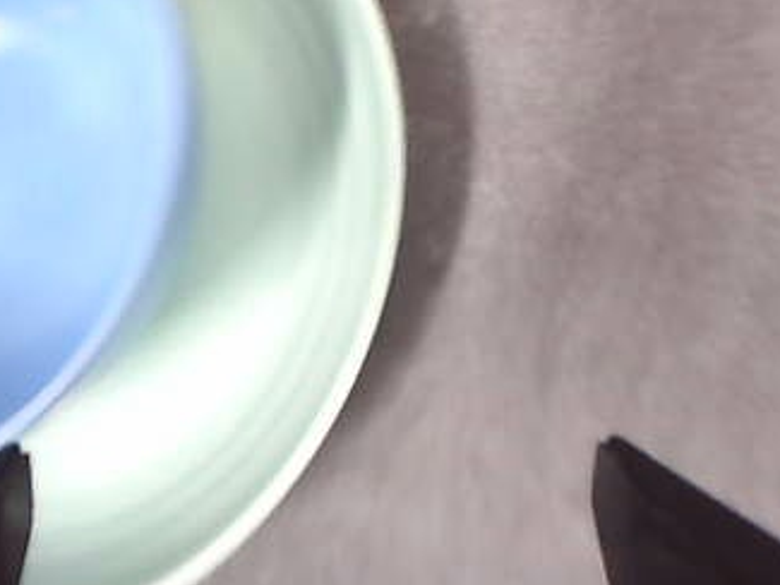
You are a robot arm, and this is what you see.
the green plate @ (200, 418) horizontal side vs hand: Left
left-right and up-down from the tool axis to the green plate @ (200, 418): 3 centimetres left, 6 centimetres down
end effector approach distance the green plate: 11 centimetres
